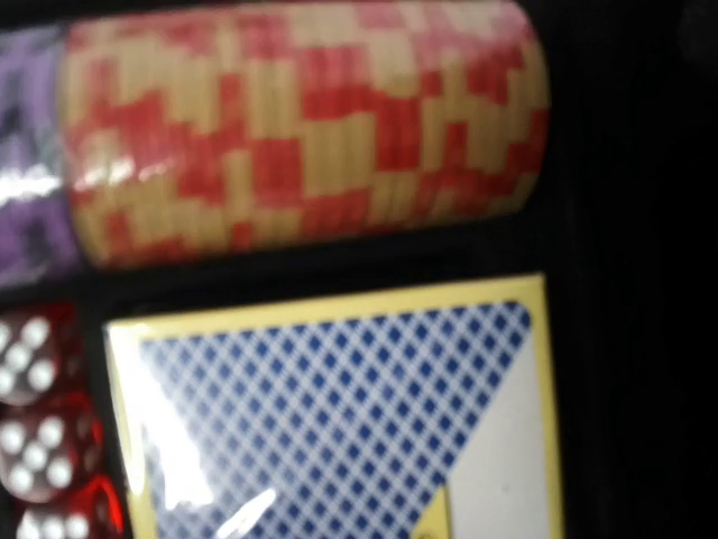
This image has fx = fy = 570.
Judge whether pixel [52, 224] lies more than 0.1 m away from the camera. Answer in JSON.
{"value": false}
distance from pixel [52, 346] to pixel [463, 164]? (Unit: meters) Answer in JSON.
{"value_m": 0.072}
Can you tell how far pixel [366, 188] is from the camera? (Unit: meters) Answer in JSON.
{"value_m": 0.080}
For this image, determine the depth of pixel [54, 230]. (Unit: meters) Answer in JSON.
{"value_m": 0.072}
